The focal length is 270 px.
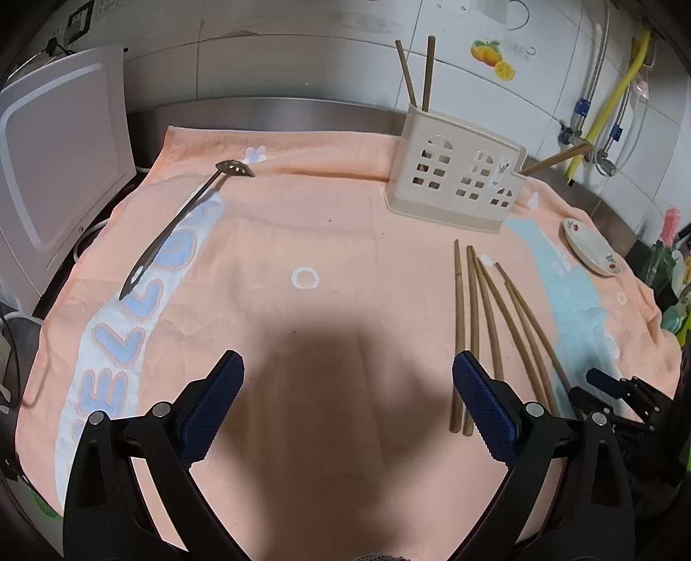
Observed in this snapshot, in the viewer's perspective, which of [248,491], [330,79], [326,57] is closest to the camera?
[248,491]

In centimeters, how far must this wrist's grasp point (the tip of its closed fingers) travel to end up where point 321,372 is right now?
6.4

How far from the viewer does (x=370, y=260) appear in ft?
0.889

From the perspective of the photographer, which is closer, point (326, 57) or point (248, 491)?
point (248, 491)

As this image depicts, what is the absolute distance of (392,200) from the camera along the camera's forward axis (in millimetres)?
341

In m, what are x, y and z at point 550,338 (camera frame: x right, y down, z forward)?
(0.239, 0.071, 0.241)

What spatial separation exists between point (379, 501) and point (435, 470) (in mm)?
45

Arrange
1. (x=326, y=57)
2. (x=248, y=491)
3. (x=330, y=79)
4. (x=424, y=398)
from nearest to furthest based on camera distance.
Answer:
(x=248, y=491), (x=424, y=398), (x=326, y=57), (x=330, y=79)

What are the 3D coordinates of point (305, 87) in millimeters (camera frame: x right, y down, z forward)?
(-65, -296, 330)

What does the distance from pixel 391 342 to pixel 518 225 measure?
1.259 ft

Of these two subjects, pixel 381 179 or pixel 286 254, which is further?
pixel 381 179

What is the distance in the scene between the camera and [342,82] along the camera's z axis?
0.329 metres

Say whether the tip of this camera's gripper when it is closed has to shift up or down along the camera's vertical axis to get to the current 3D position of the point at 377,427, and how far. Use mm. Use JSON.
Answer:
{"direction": "down", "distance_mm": 66}

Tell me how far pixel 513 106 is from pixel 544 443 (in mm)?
535

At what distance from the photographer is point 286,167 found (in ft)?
1.193

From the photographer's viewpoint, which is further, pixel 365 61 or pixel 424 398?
pixel 365 61

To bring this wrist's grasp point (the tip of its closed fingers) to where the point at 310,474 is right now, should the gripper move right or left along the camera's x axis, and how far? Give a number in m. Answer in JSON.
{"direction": "left", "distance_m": 0.023}

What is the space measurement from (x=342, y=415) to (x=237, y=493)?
9.1 centimetres

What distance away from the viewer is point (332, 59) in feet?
0.980

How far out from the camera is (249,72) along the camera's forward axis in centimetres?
29.8

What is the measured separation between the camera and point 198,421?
65 mm

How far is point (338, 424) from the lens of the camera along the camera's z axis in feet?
0.520

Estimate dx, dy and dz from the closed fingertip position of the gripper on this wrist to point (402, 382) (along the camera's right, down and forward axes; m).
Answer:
(0.041, 0.044, 0.056)

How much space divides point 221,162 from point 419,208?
274mm

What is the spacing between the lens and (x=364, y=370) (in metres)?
0.189

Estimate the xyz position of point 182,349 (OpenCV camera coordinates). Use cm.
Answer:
(-12.7, 5.4, 17.0)

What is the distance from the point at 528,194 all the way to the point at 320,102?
1.474 feet
